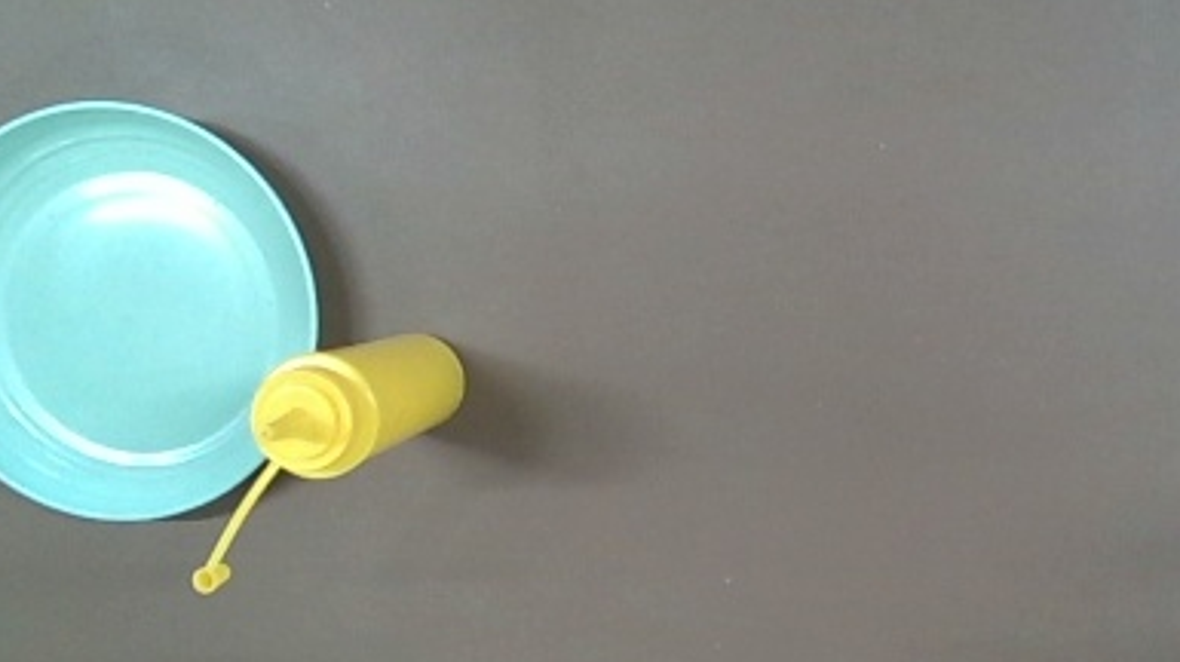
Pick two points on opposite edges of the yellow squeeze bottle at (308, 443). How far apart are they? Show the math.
True size ≈ 4.3 cm
Edge pixels: (265, 383), (333, 478)
Size in pixels = √((333 − 265)² + (478 − 383)²) = 117 px
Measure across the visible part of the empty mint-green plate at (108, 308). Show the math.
True size ≈ 20.1 cm
Edge pixels: (15, 491), (194, 125)
Size in pixels = √((194 − 15)² + (491 − 125)²) = 407 px
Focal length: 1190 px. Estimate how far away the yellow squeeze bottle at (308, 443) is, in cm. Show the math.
Depth = focal length × true size / size in pixels = 1190 × 4.3 / 117 = 43.7 cm
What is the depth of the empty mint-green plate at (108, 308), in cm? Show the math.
Depth = focal length × true size / size in pixels = 1190 × 20.1 / 407 = 58.8 cm
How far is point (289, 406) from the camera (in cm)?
43.3
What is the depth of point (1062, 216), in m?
0.567
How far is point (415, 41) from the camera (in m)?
0.565
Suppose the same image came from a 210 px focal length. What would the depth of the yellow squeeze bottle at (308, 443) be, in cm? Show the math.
Depth = focal length × true size / size in pixels = 210 × 4.3 / 117 = 7.7 cm
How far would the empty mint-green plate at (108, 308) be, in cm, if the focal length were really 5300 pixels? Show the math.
Depth = focal length × true size / size in pixels = 5300 × 20.1 / 407 = 261.7 cm
